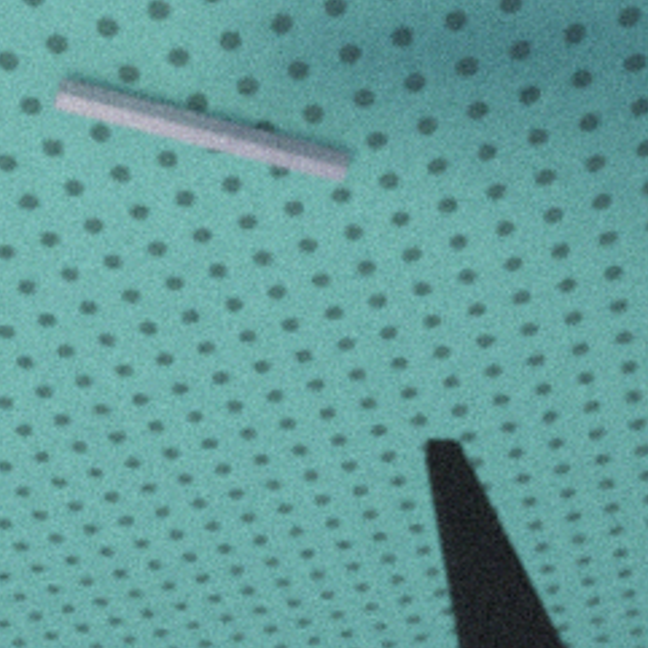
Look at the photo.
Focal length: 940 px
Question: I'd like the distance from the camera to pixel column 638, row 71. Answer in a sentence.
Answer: From the viewpoint of this photo, pixel column 638, row 71 is 23.4 centimeters away.

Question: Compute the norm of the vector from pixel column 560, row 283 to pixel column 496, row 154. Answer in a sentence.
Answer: Taking depth into account, pixel column 560, row 283 and pixel column 496, row 154 are 5.1 centimeters apart.

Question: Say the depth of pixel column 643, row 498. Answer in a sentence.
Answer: The camera sees pixel column 643, row 498 at a depth of 34.8 centimeters.

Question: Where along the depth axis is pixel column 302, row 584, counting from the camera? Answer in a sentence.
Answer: As far as I can tell, pixel column 302, row 584 is 36.5 centimeters from the camera.

